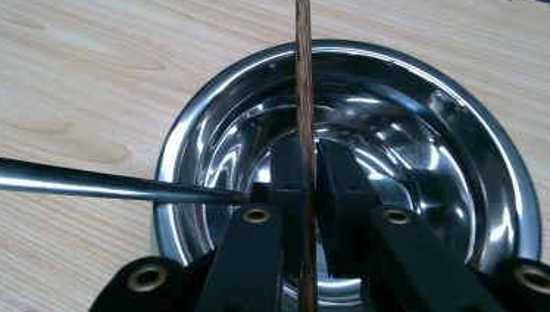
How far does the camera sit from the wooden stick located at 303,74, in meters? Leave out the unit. 0.114
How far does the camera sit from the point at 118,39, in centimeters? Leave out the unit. 22.4
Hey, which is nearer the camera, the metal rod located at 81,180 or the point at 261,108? metal rod located at 81,180
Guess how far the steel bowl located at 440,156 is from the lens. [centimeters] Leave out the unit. 14.1
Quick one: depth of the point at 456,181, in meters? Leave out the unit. 0.135
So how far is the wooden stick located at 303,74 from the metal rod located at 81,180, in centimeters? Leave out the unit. 8.0
